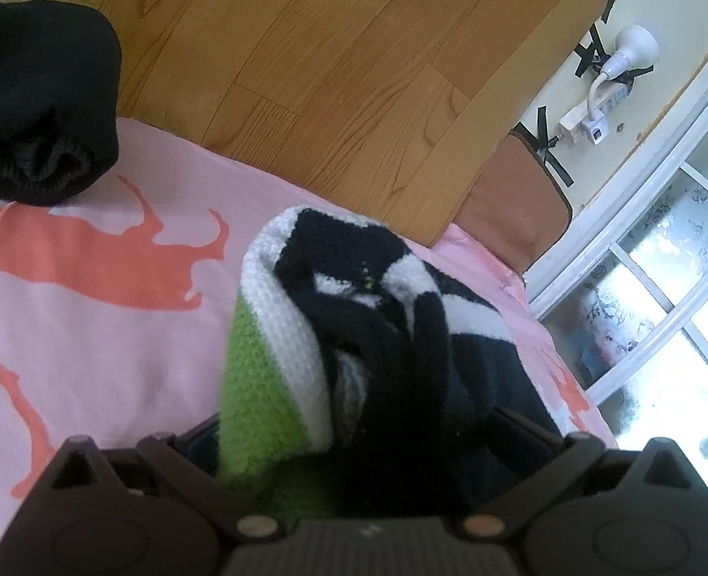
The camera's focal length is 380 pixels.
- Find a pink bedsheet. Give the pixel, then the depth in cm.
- [78, 339], 11.8 cm
